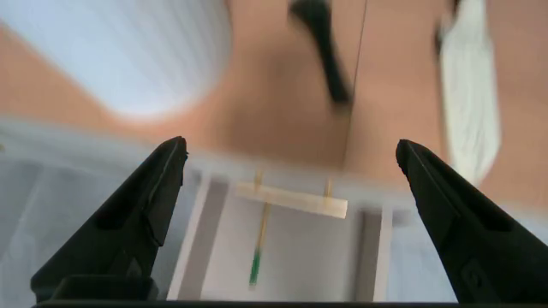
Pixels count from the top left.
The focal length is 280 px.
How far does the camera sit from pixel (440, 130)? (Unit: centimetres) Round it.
Approximately 27 cm.
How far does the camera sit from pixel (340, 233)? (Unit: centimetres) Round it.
Approximately 61 cm.
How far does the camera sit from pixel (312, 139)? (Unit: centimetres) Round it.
Approximately 27 cm.
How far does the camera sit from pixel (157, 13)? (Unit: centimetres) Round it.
Approximately 19 cm.
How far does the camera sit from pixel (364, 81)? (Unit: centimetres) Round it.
Approximately 30 cm.
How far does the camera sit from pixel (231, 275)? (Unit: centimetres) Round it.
Approximately 61 cm.
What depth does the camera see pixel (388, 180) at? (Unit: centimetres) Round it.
It's 26 cm away.
